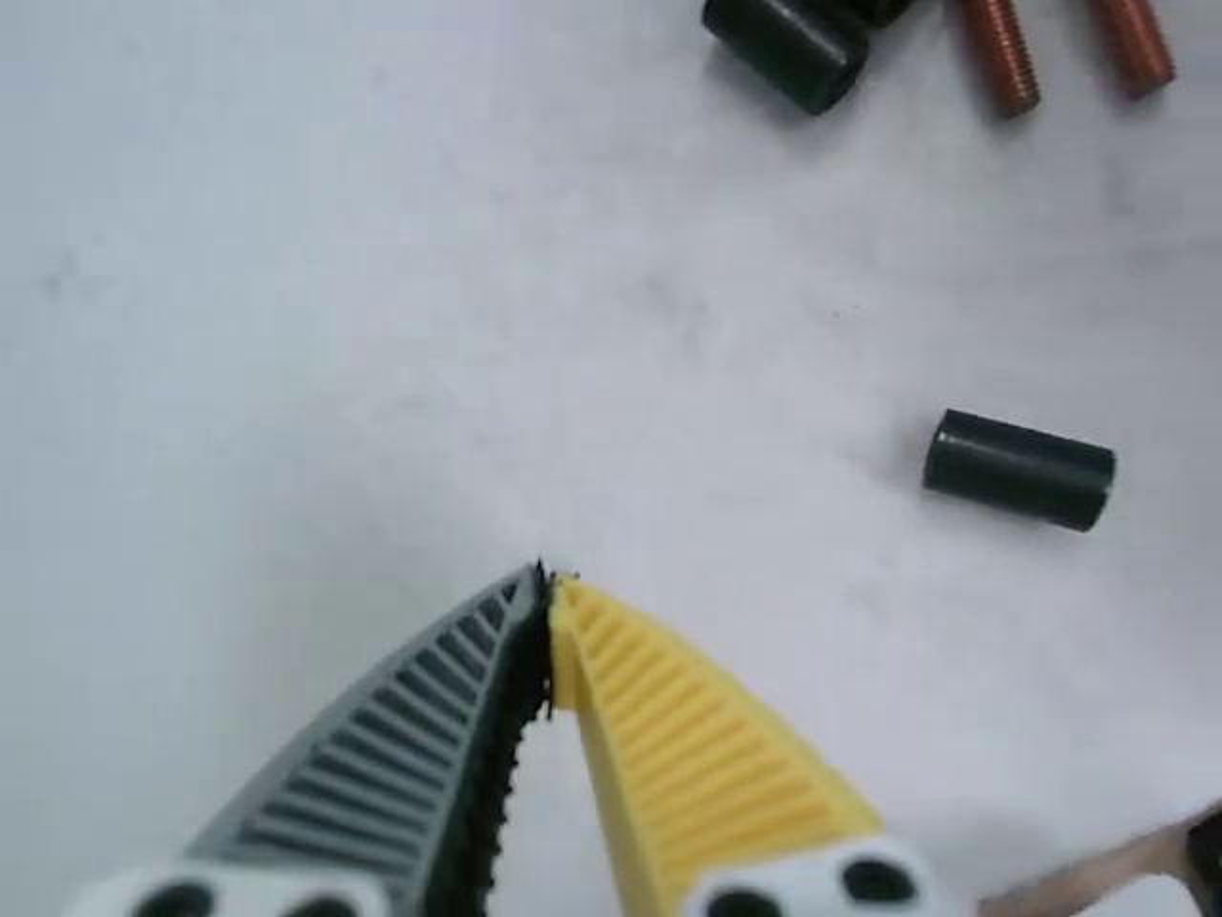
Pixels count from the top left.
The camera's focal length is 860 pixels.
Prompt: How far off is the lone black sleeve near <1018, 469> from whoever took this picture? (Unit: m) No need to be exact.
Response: 0.17

